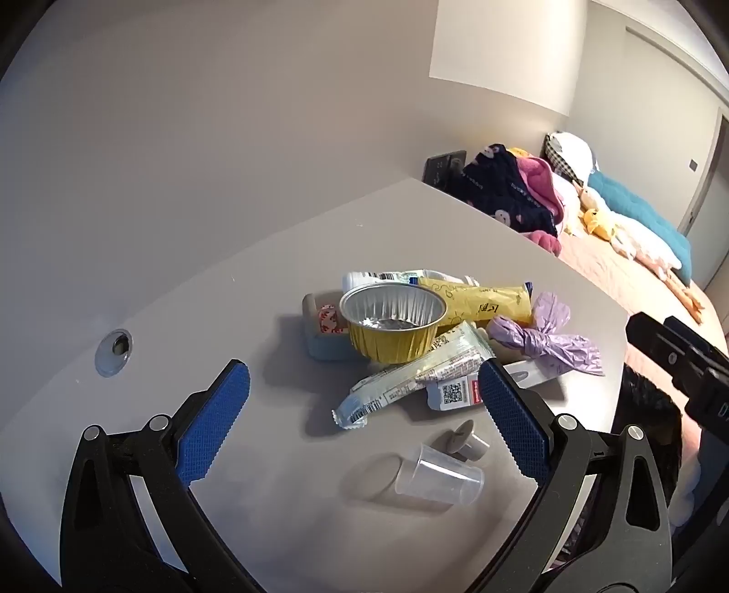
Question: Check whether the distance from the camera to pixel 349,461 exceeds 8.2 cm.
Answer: Yes.

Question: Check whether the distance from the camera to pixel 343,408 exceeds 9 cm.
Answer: Yes.

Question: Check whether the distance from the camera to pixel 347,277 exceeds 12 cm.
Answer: Yes.

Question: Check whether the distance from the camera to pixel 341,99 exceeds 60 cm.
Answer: No.

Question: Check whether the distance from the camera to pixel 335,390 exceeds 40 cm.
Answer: No.

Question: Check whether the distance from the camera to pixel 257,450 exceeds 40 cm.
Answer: No.

